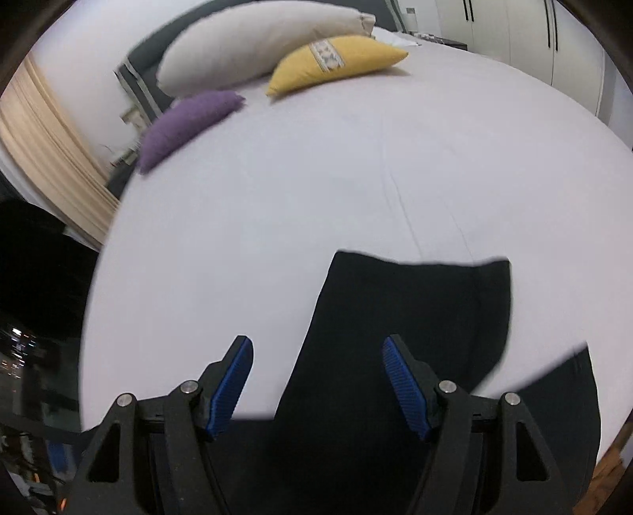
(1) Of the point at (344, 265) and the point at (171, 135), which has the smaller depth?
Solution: the point at (344, 265)
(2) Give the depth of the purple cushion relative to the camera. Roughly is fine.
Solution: 22 in
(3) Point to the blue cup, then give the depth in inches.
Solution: not found
